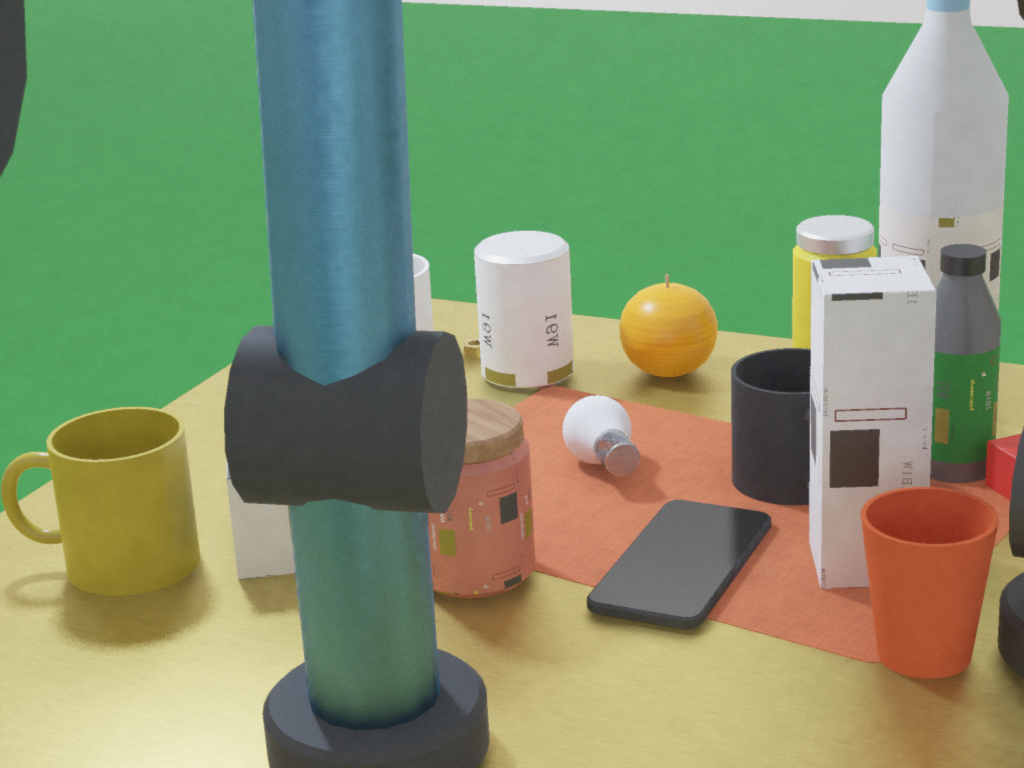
In the real scene, the jar at [487, 509] and the nut at [472, 348] are separated by 0.42 m, point to point.
The photo places the bulb at [601, 435] at a depth of 1.34 m.
The mug at [116, 500] sits 1.20 m from the camera.
The nut at [472, 348] has a depth from the camera of 1.58 m.
